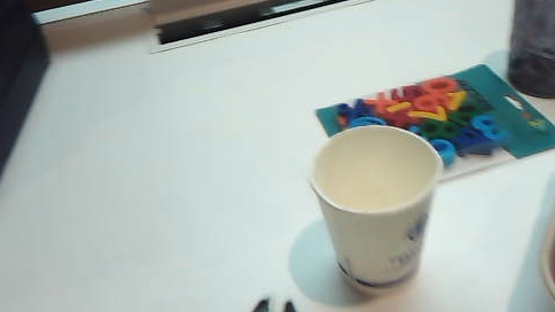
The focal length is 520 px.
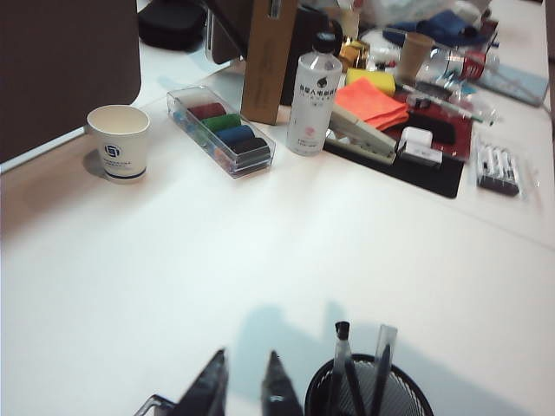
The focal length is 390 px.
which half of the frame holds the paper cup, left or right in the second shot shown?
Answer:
Left.
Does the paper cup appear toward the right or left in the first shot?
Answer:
Right.
